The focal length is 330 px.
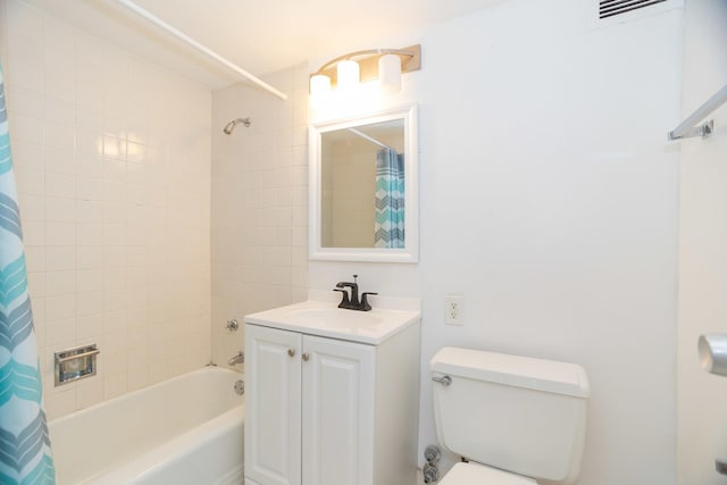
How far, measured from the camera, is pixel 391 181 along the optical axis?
1582 millimetres

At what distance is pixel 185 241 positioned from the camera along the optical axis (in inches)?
81.0

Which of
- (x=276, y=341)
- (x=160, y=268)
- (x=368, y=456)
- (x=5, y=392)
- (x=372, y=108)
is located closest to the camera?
(x=5, y=392)

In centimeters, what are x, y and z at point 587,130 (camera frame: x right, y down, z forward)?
(83, -42, 123)

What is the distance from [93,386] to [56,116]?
4.18ft

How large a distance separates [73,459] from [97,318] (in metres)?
0.61

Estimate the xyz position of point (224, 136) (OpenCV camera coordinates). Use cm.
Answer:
(-89, -68, 214)

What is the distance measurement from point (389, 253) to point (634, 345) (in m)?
0.97

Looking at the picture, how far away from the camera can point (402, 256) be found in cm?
153

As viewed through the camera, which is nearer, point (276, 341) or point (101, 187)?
point (276, 341)

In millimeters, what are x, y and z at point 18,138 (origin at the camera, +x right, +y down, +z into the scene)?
(-1417, -430, 1370)

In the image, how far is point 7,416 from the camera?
2.69 ft

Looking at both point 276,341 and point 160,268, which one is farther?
point 160,268

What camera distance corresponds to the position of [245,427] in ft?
4.67

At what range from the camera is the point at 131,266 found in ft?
5.85

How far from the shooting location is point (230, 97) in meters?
2.11

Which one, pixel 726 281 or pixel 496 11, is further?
pixel 496 11

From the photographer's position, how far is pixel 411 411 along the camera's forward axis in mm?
1417

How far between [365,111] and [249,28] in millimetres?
654

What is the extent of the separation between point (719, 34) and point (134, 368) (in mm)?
2737

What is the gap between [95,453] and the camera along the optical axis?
1.56 metres

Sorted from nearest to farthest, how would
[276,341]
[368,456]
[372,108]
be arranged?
1. [368,456]
2. [276,341]
3. [372,108]

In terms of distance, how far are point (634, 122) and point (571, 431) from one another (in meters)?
1.06
